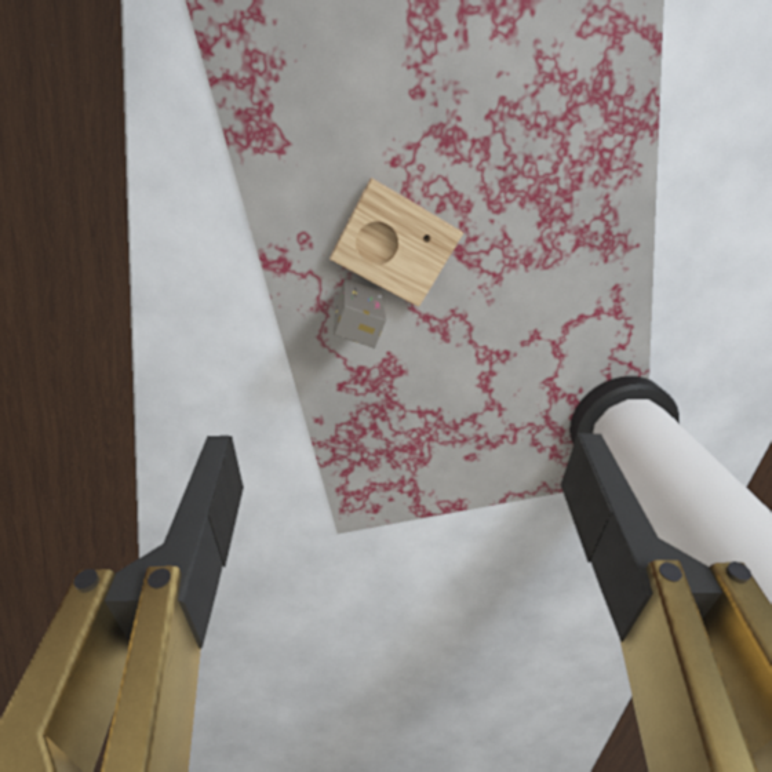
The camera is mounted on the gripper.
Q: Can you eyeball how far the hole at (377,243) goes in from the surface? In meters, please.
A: 0.011m
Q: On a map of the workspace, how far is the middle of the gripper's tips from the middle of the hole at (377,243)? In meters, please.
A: 0.013m
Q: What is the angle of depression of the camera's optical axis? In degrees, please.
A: 64 degrees
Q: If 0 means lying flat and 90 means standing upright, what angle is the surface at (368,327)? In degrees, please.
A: 0 degrees
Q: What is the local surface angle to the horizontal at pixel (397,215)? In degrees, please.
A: 0 degrees
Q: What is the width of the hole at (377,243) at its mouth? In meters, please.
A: 0.031m
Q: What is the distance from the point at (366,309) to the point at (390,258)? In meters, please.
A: 0.058m
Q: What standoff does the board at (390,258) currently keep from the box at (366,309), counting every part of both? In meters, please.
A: 0.006m
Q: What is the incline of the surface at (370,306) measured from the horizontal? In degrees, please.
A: 90 degrees
